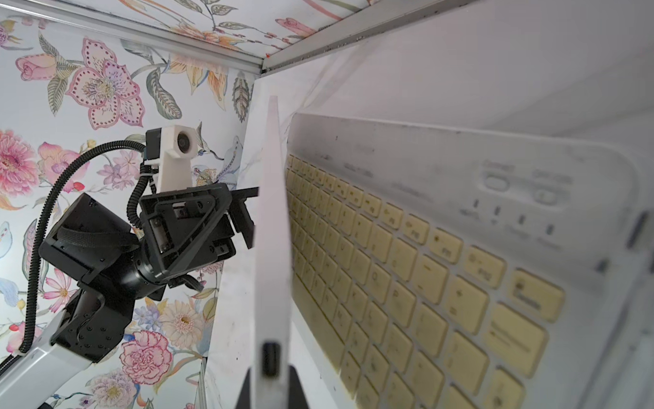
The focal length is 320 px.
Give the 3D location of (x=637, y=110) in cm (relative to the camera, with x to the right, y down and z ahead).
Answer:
(10.6, -3.1, 13.5)

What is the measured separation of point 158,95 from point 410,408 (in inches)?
27.95

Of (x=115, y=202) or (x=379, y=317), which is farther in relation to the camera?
(x=115, y=202)

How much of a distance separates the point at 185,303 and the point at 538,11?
845 millimetres

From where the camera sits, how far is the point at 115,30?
556 millimetres

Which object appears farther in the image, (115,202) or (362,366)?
(115,202)

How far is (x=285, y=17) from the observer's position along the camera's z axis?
426mm

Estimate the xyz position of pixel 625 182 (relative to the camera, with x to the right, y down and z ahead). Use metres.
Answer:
(0.070, -0.005, 0.092)

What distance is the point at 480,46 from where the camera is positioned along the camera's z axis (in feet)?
0.64

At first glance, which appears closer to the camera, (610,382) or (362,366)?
(610,382)

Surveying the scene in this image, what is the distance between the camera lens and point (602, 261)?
0.310 ft

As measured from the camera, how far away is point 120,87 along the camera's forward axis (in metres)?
0.61

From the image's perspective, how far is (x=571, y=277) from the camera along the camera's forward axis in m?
0.10

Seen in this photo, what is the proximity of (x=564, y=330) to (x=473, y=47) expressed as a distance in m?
0.15

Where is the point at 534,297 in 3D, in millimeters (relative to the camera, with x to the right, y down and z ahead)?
(58, 25, 105)

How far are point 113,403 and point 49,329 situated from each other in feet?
2.16

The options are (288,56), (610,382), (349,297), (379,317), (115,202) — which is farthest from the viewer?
(115,202)

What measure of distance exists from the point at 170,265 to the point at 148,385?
798 mm

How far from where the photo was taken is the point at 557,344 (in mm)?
101

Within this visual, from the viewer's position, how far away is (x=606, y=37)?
0.14m

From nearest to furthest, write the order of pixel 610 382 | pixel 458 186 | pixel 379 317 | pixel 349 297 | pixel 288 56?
pixel 610 382
pixel 458 186
pixel 379 317
pixel 349 297
pixel 288 56

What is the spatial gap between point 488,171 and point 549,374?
0.06 metres

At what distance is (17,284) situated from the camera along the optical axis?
0.61m
